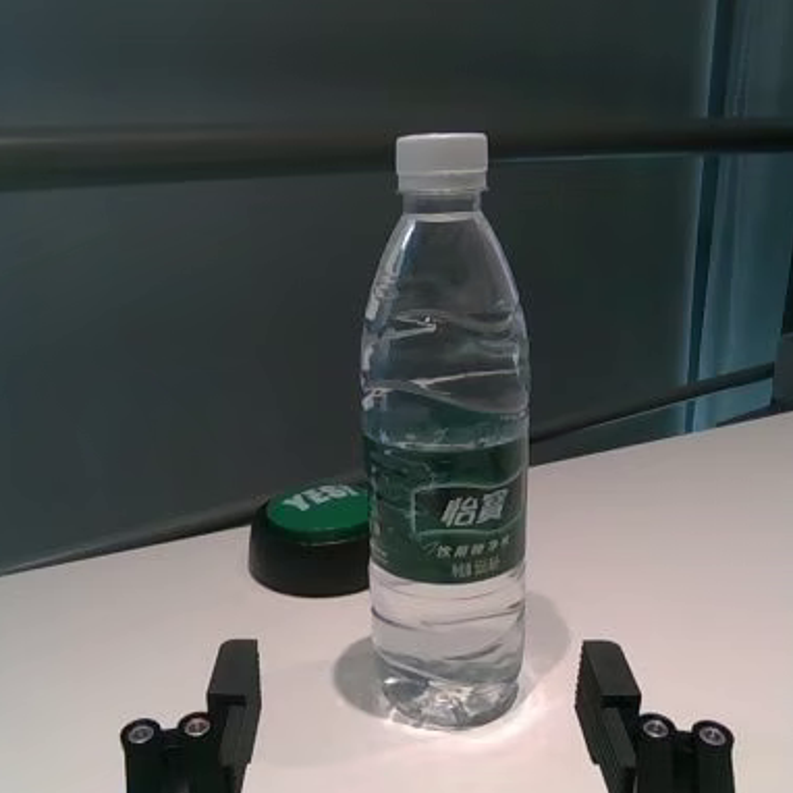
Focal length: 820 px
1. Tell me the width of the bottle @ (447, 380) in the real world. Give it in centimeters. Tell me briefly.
The bottle @ (447, 380) has a width of 5.9 cm.
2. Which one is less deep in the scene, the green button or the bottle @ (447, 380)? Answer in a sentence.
Of the green button and the bottle @ (447, 380), the lower depth value goes to the bottle.
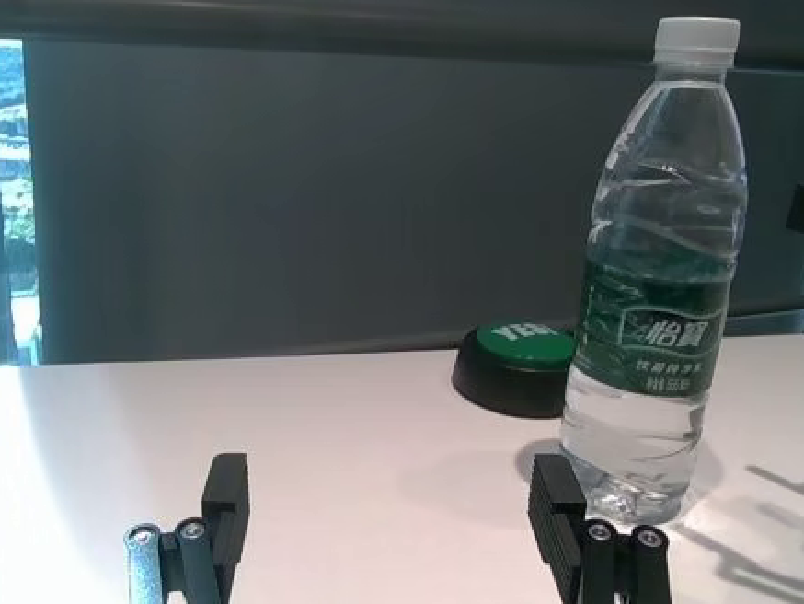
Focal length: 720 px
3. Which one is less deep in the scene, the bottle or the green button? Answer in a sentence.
Of the bottle and the green button, the lower depth value goes to the bottle.
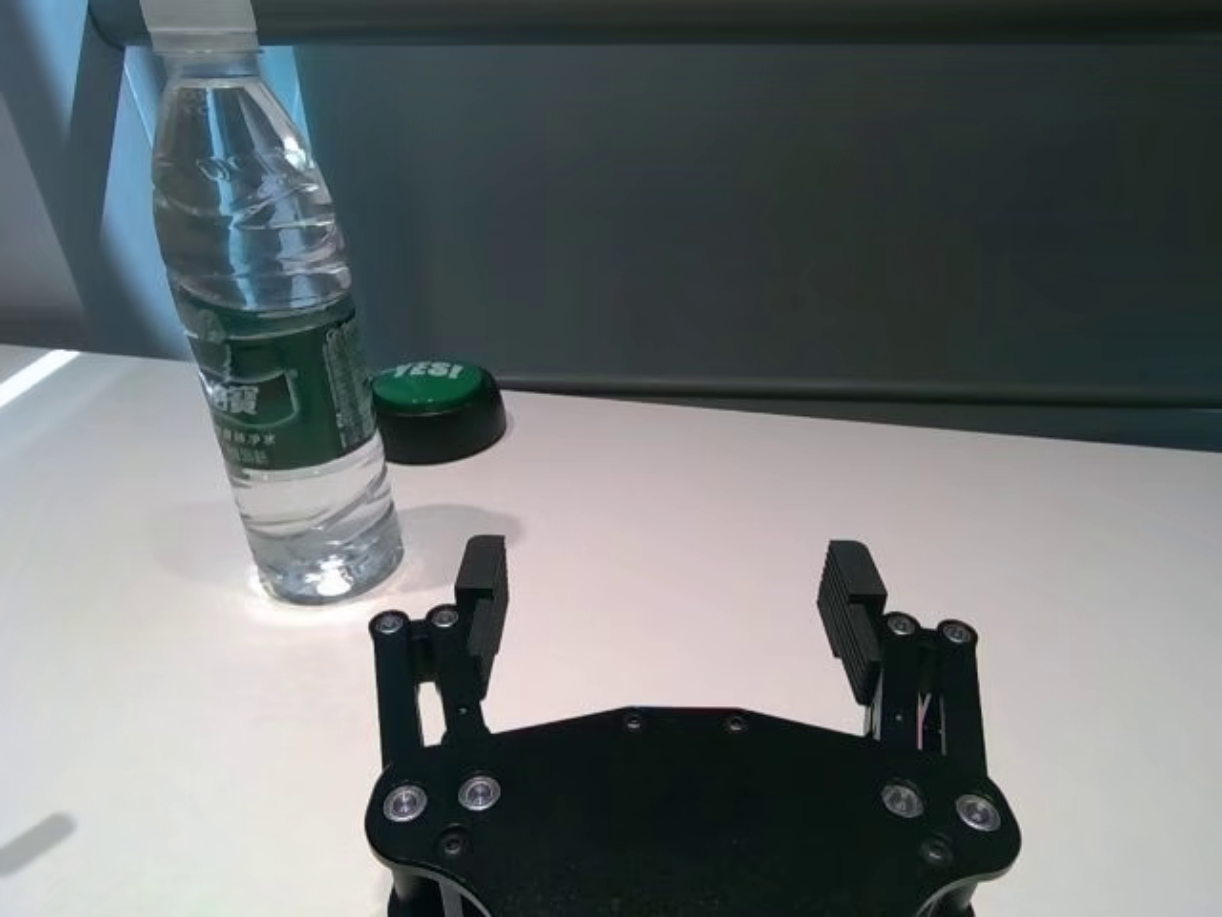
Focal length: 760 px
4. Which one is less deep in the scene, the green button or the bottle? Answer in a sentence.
Of the green button and the bottle, the lower depth value goes to the bottle.
